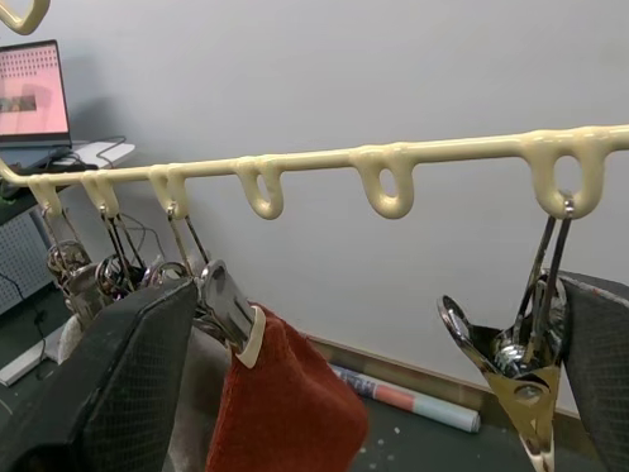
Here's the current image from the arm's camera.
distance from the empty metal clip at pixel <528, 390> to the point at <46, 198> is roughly 161 millimeters
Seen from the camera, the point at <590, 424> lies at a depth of 85 millimeters.
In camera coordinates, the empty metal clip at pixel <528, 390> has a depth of 104 millimeters.
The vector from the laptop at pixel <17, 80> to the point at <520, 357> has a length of 1318 millimeters.
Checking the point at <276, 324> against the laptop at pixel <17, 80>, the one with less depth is the point at <276, 324>.
